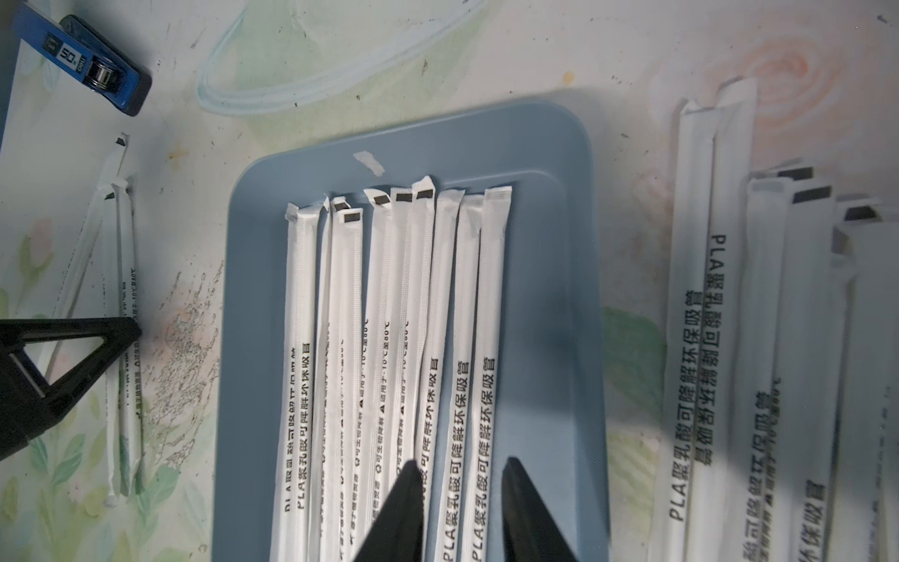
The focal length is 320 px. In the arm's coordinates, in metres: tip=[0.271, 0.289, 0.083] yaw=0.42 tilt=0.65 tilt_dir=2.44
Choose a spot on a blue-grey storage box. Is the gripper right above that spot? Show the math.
Blue-grey storage box: pixel (548, 244)
Going straight down, the gripper lands at: (491, 416)
Offset right in the picture ≈ 0.028 m
Offset up in the picture ≈ 0.078 m
Picture right, in the arm's axes = (cos(yaw), sin(yaw)) = (cos(0.42), sin(0.42)) = (0.913, 0.408)
Picture up, in the arm's axes = (-sin(yaw), cos(yaw)) = (-0.408, 0.913)
Move = offset right × picture right + offset up × picture up = 0.028 × (0.913, 0.408) + 0.078 × (-0.408, 0.913) = (-0.006, 0.083) m
New position = tip + move = (0.271, 0.289) + (-0.006, 0.083) = (0.265, 0.372) m
Length of the move = √((-0.006)² + 0.083²) = 0.083 m
Lined up (within 0.02 m)? 0.083 ≥ 0.02, so no
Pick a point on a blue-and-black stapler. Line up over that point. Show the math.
Blue-and-black stapler: pixel (83, 64)
Going straight down, the gripper lands at: (491, 416)
Offset right in the picture ≈ -0.316 m
Offset up in the picture ≈ 0.227 m
Picture right, in the arm's axes = (cos(yaw), sin(yaw)) = (cos(0.42), sin(0.42)) = (0.913, 0.408)
Picture up, in the arm's axes = (-sin(yaw), cos(yaw)) = (-0.408, 0.913)
Move = offset right × picture right + offset up × picture up = -0.316 × (0.913, 0.408) + 0.227 × (-0.408, 0.913) = (-0.381, 0.078) m
New position = tip + move = (0.271, 0.289) + (-0.381, 0.078) = (-0.110, 0.367) m
Length of the move = √((-0.381)² + 0.078²) = 0.389 m
Lined up already (within 0.02 m)? 0.389 ≥ 0.02, so no
